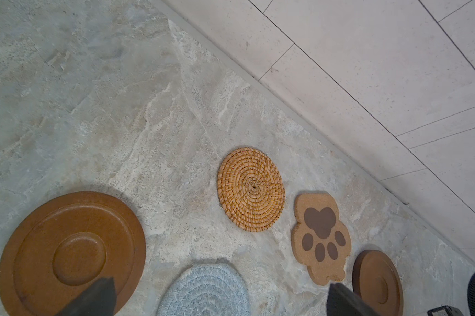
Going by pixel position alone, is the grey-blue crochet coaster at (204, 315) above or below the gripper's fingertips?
The grey-blue crochet coaster at (204, 315) appears below the gripper's fingertips in the photo.
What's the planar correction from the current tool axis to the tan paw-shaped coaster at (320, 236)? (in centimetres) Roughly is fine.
You'd move 15 centimeters right and 16 centimeters down.
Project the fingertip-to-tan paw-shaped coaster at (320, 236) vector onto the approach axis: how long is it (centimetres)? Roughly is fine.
About 19 centimeters along the axis.
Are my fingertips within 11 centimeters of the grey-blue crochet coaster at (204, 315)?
no
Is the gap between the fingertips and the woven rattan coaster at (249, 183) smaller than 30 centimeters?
yes
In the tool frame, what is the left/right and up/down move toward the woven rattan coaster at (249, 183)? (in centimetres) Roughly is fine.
Move 4 centimeters right and 8 centimeters down.
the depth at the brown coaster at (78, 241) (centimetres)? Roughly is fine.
21 centimeters or so.
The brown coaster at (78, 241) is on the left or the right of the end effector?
Left, as far as I can tell.
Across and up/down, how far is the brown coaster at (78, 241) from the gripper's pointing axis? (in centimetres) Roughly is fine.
Go 13 centimeters left and 7 centimeters down.
